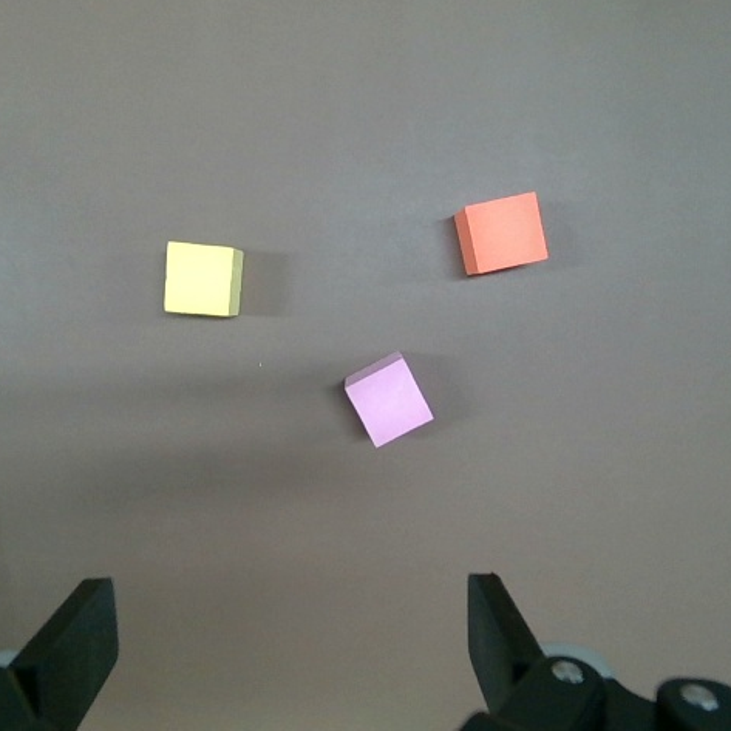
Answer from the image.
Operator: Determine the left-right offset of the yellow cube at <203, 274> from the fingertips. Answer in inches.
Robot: Left 4.0 in
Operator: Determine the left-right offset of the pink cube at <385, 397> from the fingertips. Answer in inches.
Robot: Right 2.4 in
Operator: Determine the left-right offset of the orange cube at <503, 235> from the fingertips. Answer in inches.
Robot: Right 6.3 in
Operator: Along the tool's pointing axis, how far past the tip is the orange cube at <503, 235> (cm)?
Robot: 36.6 cm
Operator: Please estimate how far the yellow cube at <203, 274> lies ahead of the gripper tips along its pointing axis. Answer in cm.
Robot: 38.1 cm
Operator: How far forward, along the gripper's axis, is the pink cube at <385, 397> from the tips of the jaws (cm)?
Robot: 37.4 cm
